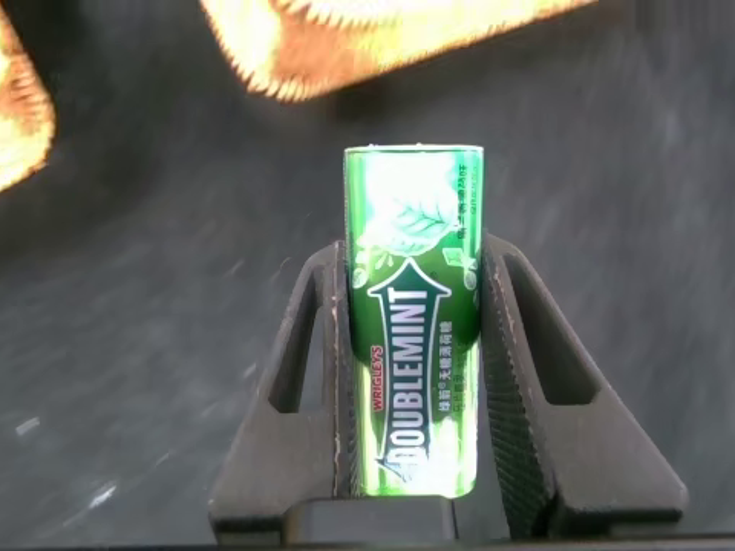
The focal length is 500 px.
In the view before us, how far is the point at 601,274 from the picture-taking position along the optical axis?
0.879 ft

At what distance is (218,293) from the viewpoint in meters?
0.19

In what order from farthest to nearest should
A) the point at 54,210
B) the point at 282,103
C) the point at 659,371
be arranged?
the point at 659,371, the point at 282,103, the point at 54,210

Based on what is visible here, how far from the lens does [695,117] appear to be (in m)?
0.30

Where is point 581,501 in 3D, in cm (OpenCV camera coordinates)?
(2.9, 3.1, 6.6)

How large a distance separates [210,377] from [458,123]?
158 millimetres

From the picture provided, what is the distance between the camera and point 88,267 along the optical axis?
175 mm

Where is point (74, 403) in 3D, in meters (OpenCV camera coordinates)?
(-0.102, 0.045, 0.172)

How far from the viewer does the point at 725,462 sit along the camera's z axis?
0.995 ft

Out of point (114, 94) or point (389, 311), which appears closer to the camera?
point (389, 311)

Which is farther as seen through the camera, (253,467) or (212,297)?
(212,297)

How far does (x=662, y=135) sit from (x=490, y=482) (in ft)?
0.72

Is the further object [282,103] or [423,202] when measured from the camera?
[282,103]

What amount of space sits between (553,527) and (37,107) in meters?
0.19

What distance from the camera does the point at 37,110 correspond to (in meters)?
0.16

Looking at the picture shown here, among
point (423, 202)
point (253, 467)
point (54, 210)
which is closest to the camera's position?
point (253, 467)

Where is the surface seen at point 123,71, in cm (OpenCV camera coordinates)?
(-8.9, -7.5, 17.9)

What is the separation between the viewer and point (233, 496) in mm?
70

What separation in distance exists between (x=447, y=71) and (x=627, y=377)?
0.19 m

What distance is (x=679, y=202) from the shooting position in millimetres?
293

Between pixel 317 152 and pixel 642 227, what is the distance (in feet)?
0.64

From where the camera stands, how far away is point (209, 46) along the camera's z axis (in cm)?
19.0

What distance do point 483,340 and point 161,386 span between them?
5.04 inches
